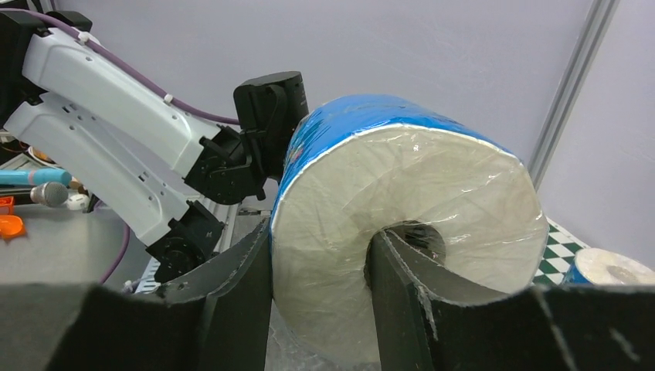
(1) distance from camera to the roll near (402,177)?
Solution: 0.114 m
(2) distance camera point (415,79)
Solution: 0.691 m
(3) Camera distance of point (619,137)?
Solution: 0.632 m
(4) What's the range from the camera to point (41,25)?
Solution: 0.305 m
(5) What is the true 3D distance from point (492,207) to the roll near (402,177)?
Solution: 0.035 m
